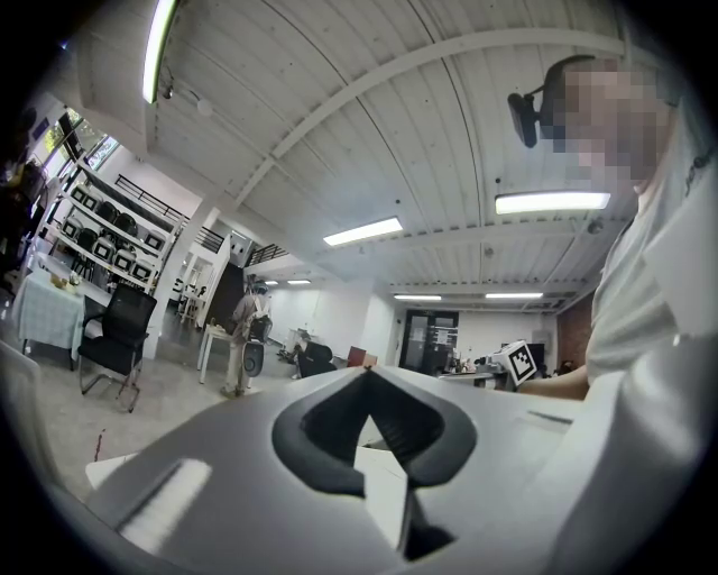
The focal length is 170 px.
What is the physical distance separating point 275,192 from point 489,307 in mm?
5939

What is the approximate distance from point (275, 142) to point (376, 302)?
395.2 cm

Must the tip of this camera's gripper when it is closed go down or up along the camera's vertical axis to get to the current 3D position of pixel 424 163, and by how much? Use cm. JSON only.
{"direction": "up", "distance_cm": 130.5}

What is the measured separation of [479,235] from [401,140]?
1.57m

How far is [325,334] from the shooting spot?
4584 millimetres

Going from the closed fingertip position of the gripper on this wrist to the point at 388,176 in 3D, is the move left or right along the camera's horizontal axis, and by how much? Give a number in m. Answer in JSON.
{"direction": "right", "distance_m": 0.293}

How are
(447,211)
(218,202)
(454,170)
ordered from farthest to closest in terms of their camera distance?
(218,202) > (447,211) > (454,170)

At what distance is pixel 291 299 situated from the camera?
593.4 centimetres

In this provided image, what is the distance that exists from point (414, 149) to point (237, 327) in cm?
295.0

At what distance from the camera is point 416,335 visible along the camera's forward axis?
552.5 cm

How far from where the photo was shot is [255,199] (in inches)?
96.49

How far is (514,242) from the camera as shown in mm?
2037

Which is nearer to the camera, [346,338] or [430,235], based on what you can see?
[430,235]

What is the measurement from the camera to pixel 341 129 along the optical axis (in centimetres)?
127.8

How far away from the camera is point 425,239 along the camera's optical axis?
2437mm

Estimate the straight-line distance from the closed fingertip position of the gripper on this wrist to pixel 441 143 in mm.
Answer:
1897

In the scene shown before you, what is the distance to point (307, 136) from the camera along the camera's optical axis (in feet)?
4.52

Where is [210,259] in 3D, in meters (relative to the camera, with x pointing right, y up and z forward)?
(-6.691, 1.103, 5.891)

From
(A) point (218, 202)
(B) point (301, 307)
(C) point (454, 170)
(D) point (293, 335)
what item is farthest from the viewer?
(B) point (301, 307)

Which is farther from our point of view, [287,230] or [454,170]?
[287,230]

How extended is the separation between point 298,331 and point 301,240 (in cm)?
252.3

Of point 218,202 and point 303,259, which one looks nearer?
point 218,202

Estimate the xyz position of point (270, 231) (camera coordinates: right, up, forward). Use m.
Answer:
(-1.868, 1.088, 3.114)

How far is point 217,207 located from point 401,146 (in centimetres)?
307.1

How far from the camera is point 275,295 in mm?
6551

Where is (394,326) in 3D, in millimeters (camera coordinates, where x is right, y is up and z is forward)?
(1036, -1335, 5293)

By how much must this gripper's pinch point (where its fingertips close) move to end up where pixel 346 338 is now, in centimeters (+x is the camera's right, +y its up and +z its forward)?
(-42.7, -133.8, 411.8)
